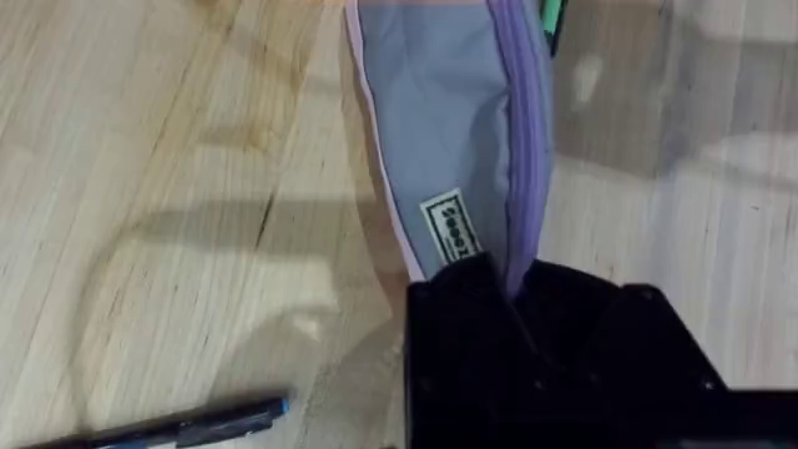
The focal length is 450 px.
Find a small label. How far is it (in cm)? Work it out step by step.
Pixel: (447, 218)
Edge pixels: (433, 234), (469, 220)
Size in the image = √((469 − 433)² + (234 − 220)²) = 39 px
True size ≈ 1.8 cm
Depth = focal length × true size ÷ size in the image = 450 × 1.8 ÷ 39 = 20.8 cm
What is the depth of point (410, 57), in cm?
20.2
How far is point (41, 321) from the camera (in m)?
0.226
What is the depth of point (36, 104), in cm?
23.8
